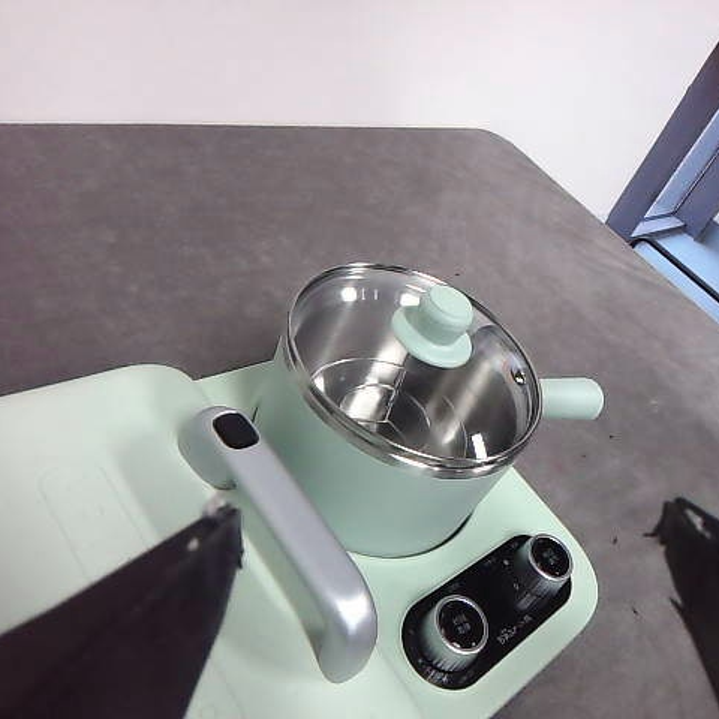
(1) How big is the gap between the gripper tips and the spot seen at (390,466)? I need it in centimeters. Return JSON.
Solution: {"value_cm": 22.2}
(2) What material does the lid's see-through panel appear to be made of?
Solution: The see-through panel of the lid appears to be made of glass.
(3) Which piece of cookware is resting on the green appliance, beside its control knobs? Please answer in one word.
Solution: Pot
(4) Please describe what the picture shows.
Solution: The picture shows a mint-green cooking appliance with a silver handle and two control knobs, holding a lidded pot, on a dark grey tabletop, with dark gripper fingers visible at the edges.
